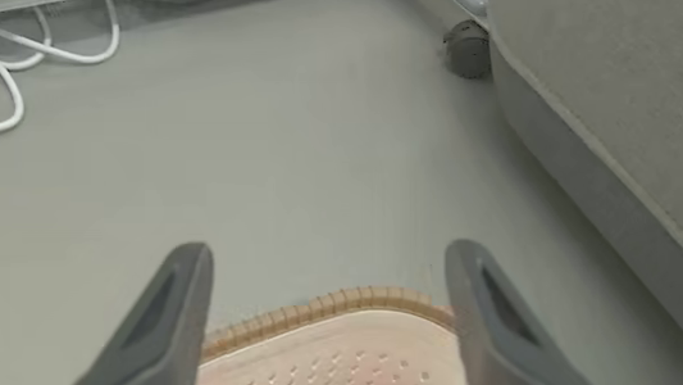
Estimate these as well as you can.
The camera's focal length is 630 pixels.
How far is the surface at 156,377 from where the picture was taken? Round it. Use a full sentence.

From the viewpoint of this photo, the surface at 156,377 is 0.08 metres away.

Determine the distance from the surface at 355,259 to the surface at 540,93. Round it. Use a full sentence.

The surface at 355,259 and the surface at 540,93 sit about 0.20 metres from each other.

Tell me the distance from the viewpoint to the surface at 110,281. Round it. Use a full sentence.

The camera sees the surface at 110,281 at a depth of 0.46 metres.

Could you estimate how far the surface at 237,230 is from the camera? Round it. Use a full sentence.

The surface at 237,230 lies at roughly 0.51 metres from the camera.

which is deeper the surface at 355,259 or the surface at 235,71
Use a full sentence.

Checking the surface at 355,259 against the surface at 235,71, the farther from the camera turns out to be the surface at 235,71.

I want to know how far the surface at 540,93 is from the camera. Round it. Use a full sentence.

The surface at 540,93 lies at roughly 0.49 metres from the camera.

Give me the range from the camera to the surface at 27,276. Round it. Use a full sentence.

In this image, the depth of the surface at 27,276 is roughly 0.45 metres.

